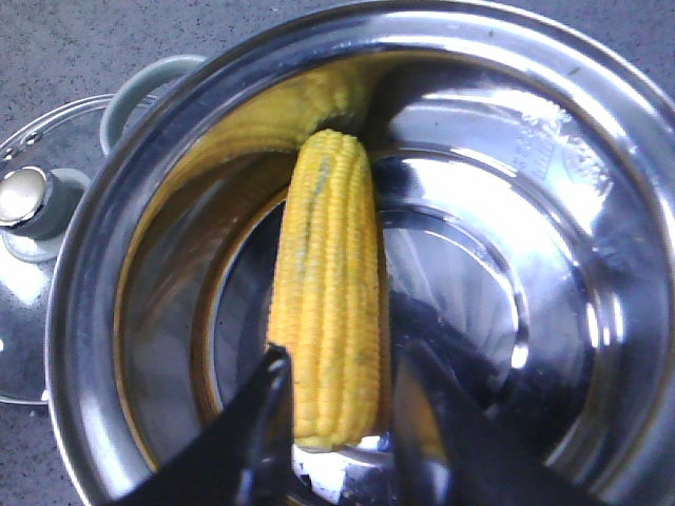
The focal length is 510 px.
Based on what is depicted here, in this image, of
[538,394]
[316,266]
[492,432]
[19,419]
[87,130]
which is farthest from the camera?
[87,130]

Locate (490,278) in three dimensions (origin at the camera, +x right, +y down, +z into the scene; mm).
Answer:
(75, 18, 259)

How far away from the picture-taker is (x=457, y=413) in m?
0.08

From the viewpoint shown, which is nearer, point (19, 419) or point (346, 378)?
point (346, 378)

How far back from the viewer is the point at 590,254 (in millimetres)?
214

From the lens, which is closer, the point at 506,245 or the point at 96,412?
the point at 96,412

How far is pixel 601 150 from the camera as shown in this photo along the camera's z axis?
0.607 feet

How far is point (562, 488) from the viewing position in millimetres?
64

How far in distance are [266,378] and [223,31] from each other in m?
0.39

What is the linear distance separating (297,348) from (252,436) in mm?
113

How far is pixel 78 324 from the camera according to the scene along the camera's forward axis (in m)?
0.19

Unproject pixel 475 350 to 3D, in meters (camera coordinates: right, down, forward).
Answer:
(0.065, 0.053, 0.252)

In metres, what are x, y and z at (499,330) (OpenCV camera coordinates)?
(0.077, 0.043, 0.252)

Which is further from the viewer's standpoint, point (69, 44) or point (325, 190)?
point (69, 44)

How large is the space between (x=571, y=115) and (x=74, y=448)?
8.06 inches

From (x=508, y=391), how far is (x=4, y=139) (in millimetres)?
419

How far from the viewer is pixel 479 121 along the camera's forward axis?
0.745 ft

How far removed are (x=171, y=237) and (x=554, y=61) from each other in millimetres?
168

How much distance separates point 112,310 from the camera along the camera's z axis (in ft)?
0.63

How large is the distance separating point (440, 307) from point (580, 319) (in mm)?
65

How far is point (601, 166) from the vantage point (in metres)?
0.19

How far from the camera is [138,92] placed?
0.804ft

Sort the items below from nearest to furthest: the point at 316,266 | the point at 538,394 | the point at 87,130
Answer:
the point at 316,266, the point at 538,394, the point at 87,130
